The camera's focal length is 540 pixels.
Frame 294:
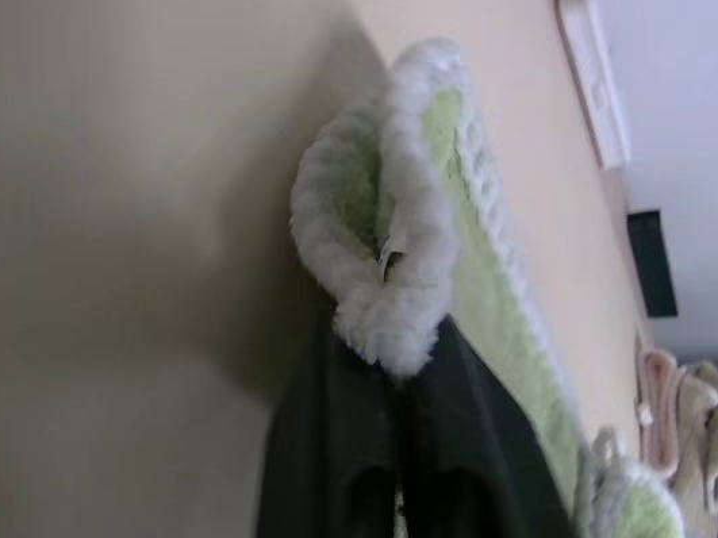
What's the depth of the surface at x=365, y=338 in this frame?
0.068 m
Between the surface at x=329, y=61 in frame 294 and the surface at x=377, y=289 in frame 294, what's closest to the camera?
the surface at x=377, y=289 in frame 294
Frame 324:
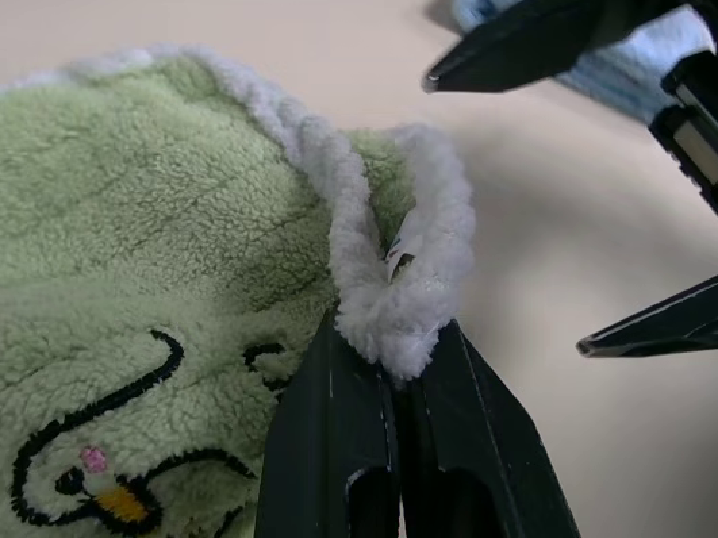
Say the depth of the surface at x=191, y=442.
0.081 m
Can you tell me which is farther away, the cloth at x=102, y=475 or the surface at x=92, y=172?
the surface at x=92, y=172
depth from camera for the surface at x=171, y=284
0.104 m
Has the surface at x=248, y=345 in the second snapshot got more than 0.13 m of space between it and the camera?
no
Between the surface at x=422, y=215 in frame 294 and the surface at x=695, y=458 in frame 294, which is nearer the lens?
the surface at x=422, y=215 in frame 294
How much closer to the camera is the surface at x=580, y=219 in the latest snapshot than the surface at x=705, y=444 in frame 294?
0.270 m
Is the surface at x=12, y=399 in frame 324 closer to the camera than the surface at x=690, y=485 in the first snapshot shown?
yes
